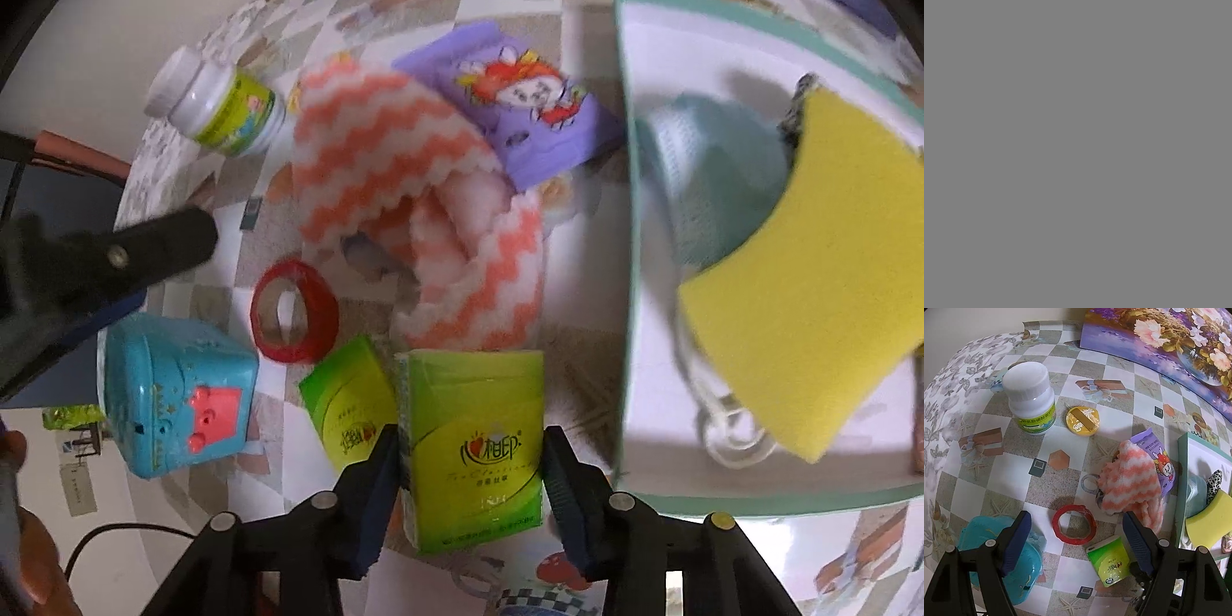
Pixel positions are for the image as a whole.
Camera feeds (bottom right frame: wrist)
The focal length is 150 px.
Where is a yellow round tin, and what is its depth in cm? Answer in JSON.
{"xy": [1082, 419], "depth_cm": 20.8}
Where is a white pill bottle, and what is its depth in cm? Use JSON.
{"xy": [1030, 401], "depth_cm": 13.9}
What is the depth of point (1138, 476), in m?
0.154
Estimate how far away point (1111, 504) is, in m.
0.163
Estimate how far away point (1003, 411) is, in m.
0.223
